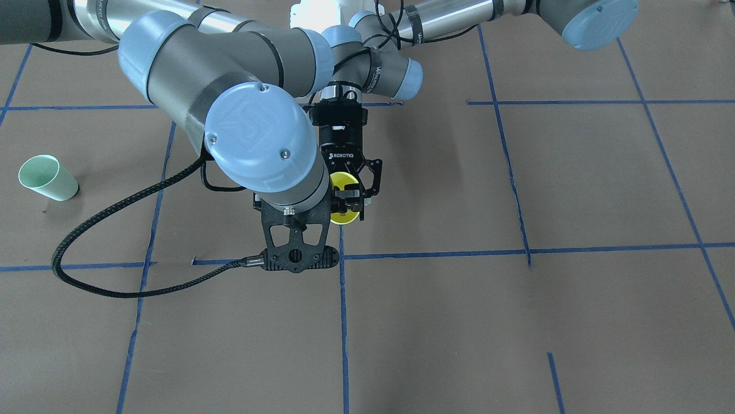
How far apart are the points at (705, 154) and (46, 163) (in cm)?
151.1
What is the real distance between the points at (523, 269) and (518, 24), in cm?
73.0
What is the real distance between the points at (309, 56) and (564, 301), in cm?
69.9
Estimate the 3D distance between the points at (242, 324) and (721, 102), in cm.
132.8
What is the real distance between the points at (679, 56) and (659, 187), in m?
0.464
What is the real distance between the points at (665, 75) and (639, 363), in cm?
78.5
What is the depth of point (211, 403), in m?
0.714
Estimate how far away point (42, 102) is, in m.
0.962
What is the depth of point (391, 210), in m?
0.882
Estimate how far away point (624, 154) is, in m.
0.973
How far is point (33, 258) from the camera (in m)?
0.808
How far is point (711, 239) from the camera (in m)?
0.888
